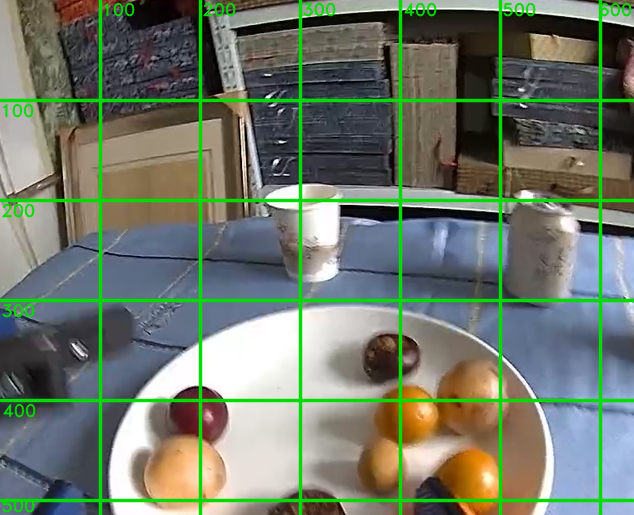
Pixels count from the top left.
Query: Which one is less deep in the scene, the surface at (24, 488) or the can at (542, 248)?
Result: surface at (24, 488)
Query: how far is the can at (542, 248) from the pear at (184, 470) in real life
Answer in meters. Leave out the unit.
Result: 0.33
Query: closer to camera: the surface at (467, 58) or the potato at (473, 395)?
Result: potato at (473, 395)
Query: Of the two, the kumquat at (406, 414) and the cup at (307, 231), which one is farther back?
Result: cup
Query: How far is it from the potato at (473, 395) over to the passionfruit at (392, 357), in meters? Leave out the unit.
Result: 0.08
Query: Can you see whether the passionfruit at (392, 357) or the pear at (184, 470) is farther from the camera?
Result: passionfruit
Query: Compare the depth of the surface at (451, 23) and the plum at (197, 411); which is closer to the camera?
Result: plum at (197, 411)
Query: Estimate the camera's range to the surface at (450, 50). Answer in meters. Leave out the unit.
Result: 1.17
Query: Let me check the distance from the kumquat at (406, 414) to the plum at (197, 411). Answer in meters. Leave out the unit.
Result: 0.12
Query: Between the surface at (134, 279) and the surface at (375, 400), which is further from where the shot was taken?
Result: surface at (134, 279)
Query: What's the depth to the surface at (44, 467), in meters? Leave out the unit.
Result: 0.29
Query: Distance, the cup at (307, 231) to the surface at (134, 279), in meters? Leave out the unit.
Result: 0.22
